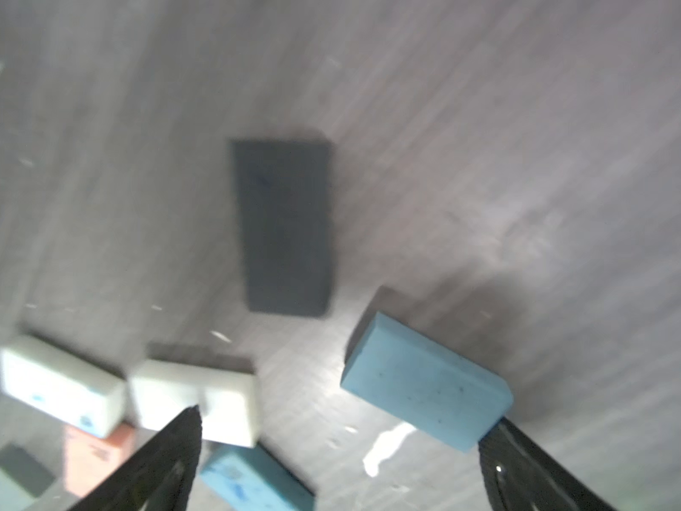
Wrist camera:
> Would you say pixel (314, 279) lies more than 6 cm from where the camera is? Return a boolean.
True
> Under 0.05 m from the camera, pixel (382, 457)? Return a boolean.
False
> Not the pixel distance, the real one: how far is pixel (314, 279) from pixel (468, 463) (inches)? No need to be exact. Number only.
3
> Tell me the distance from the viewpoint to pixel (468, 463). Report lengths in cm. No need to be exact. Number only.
10
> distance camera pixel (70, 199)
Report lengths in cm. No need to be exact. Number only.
9
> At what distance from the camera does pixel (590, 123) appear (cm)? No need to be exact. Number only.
6
